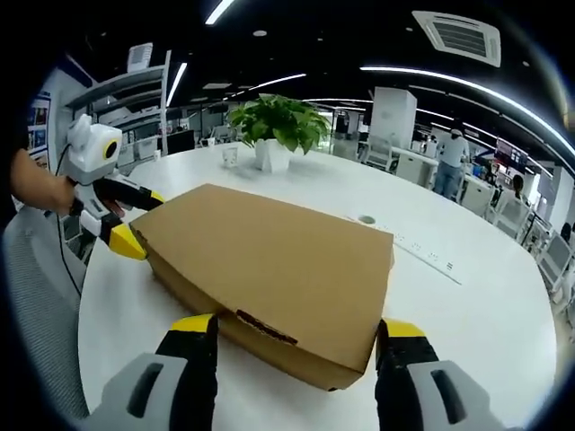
> I'm wondering how far the surface at 314,280 is from the surface at 246,92.
roughly 722.0 cm
> Of the two, the surface at 377,124 and the surface at 246,92, which one is farther back?
the surface at 246,92
> Depth of the surface at 314,280 from the viewer?
roughly 12.4 cm
> I'd like to know which is nearer the camera: the surface at 159,318 or the surface at 205,171.
the surface at 159,318
> What's the camera depth reading for the surface at 165,330?
roughly 15.7 cm
> Give the 3D distance separating the surface at 377,124 and the surface at 352,365.
roughly 544.3 cm
